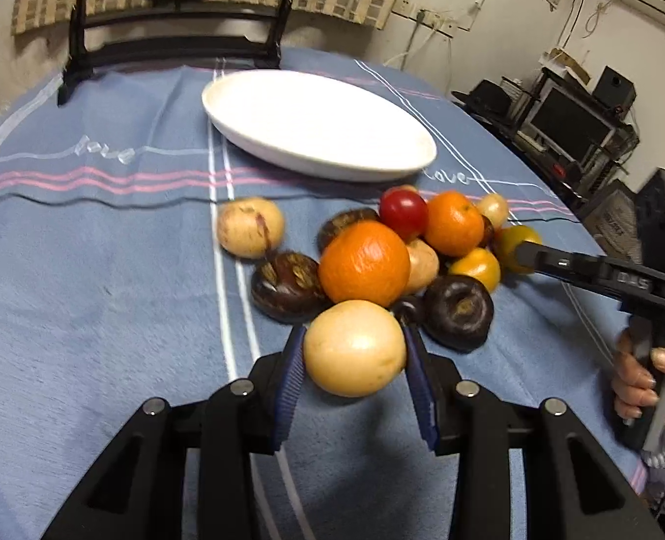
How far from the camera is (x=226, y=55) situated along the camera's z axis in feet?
1.23

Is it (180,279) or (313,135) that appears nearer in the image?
(180,279)

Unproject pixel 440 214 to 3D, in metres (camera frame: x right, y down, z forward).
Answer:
(0.069, -0.035, 0.182)

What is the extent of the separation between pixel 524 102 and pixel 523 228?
154.8 centimetres

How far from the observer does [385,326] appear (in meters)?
0.11

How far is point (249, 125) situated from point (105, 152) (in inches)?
5.83

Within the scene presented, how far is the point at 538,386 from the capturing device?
161 millimetres

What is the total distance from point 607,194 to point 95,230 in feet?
3.65

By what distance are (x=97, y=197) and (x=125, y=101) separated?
195 mm

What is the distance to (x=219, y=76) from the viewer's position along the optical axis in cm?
37.5

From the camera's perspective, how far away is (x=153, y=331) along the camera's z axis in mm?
130

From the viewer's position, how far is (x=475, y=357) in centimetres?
16.9

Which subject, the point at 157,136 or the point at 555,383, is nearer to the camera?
the point at 555,383

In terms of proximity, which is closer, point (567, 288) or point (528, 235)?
point (528, 235)

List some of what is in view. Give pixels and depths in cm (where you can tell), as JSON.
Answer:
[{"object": "bench", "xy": [83, 311]}, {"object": "pale fruit", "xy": [354, 347], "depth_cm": 10.2}]

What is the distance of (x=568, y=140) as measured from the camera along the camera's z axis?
1046 mm

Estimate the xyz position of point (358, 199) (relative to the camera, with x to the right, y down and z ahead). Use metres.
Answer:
(0.022, -0.059, 0.248)

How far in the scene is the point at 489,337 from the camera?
18.2 cm
